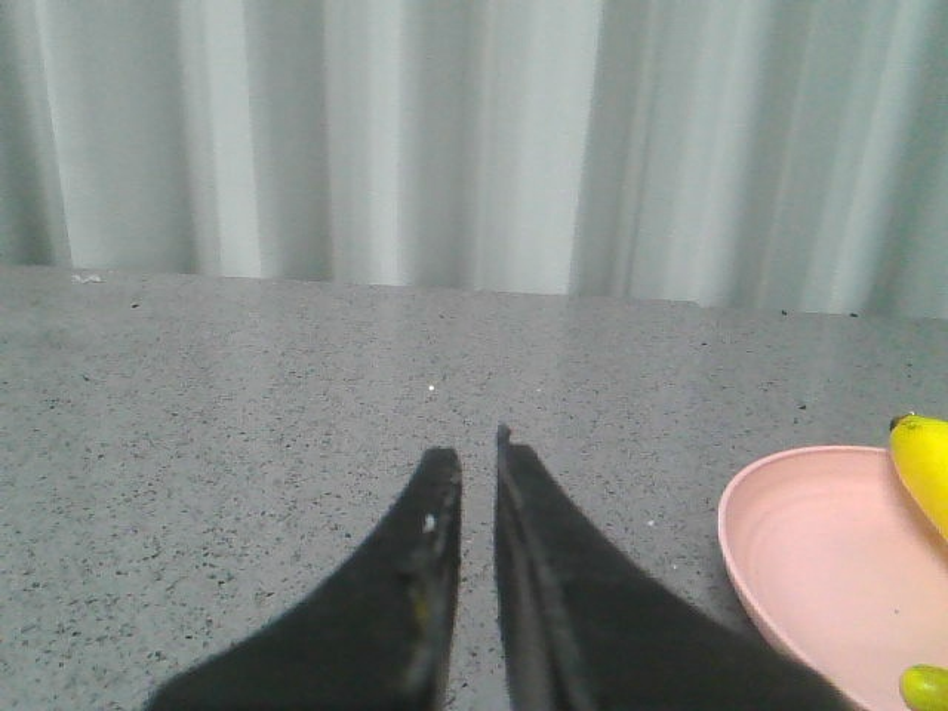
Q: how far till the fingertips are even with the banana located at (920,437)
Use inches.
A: 8.5 inches
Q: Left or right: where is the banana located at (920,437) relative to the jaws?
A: Right
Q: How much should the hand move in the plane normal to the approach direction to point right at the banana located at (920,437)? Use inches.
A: Right by 8.7 inches, down by 4.1 inches
